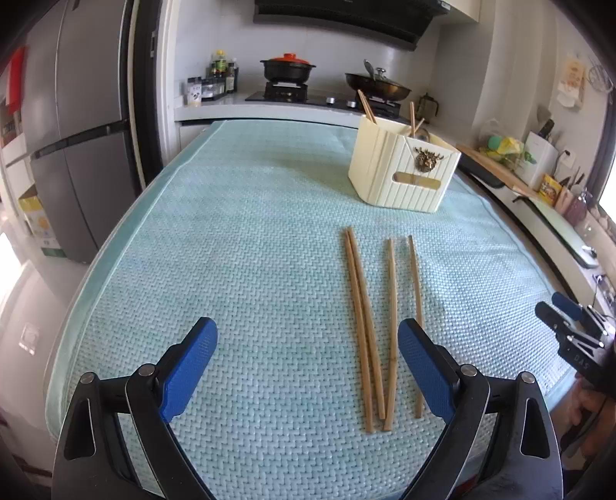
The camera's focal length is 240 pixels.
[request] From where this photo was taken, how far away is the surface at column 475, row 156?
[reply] 60.6 centimetres.
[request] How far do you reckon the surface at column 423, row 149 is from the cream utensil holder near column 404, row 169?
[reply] 4.4 centimetres.
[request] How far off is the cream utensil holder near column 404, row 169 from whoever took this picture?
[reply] 32.2 centimetres.
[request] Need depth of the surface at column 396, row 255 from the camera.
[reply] 28.6 centimetres.
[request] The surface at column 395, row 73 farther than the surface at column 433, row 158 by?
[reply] 71.7 centimetres.
